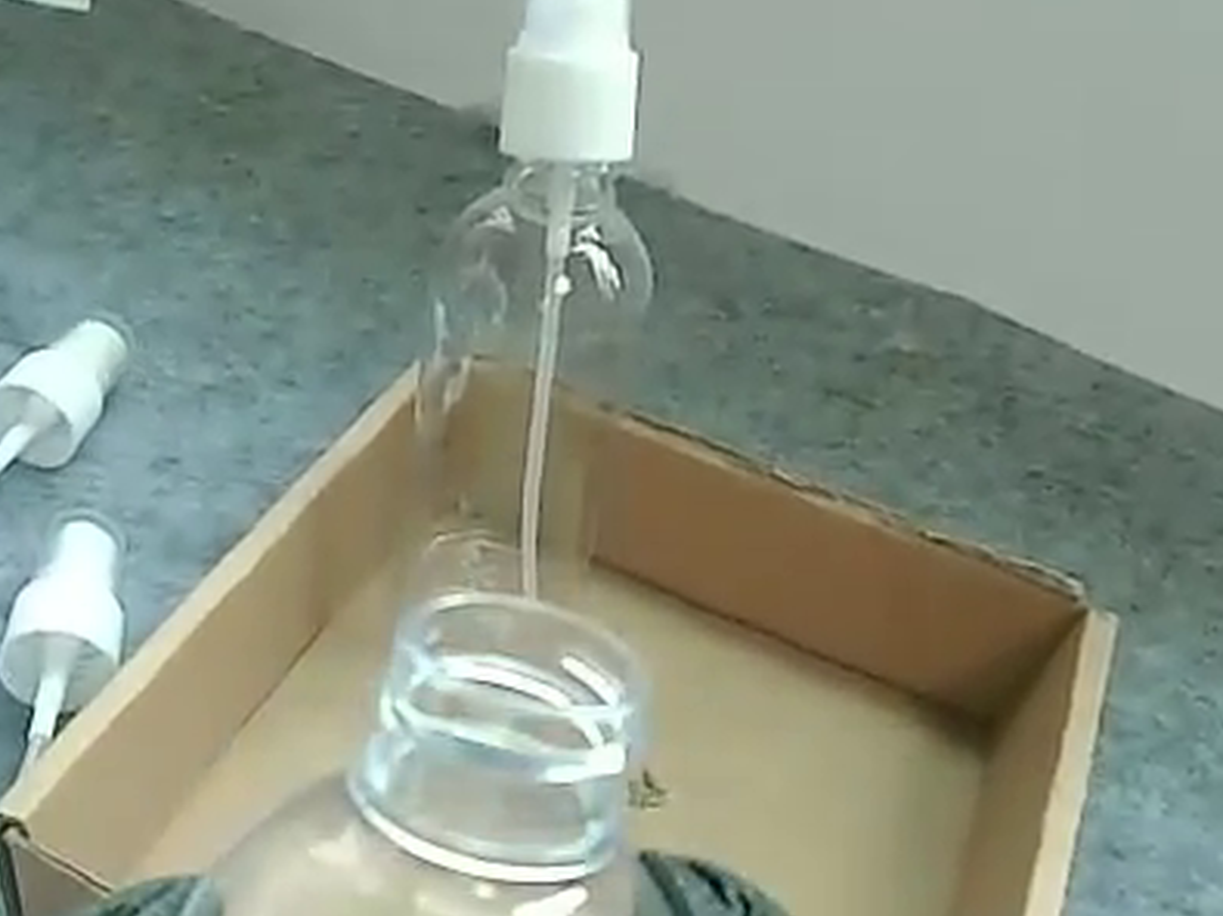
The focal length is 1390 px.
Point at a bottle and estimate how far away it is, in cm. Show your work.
Location: (543, 267)
Endpoints: (454, 231), (650, 262)
Span in the image = √((650 − 454)² + (262 − 231)²) = 198 px
Real span ≈ 3.6 cm
Distance = focal length × real span / span in the image = 1390 × 3.6 / 198 = 25.3 cm
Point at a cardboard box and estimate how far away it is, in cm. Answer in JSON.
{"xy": [880, 688], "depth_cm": 31.1}
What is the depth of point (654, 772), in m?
0.29
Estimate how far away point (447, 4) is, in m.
0.46
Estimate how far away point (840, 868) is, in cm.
27.6
